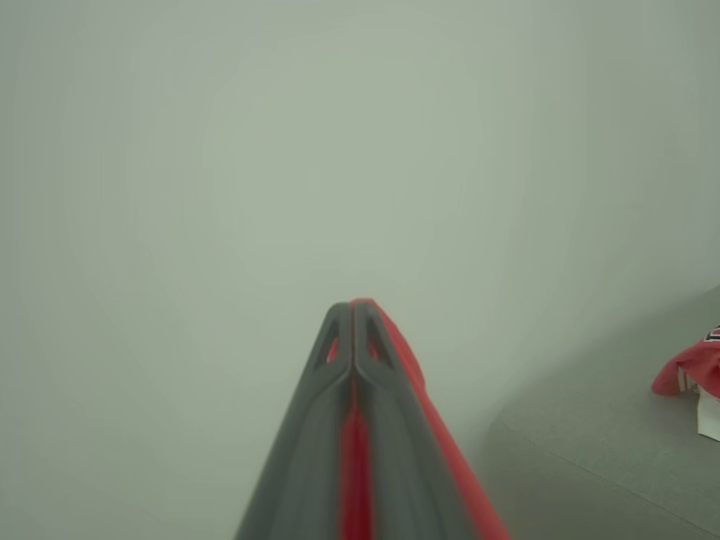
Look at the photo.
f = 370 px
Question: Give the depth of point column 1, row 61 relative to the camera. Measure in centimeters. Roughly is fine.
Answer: roughly 42cm

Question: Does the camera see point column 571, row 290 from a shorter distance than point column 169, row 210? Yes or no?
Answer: no

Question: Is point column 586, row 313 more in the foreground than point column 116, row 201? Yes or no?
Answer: no

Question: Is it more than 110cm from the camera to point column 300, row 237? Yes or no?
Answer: no

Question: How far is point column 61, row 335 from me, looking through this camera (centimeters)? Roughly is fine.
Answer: roughly 47cm

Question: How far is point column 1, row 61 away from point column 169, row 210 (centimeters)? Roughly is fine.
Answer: roughly 25cm

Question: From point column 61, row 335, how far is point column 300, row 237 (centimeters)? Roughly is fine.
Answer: roughly 35cm

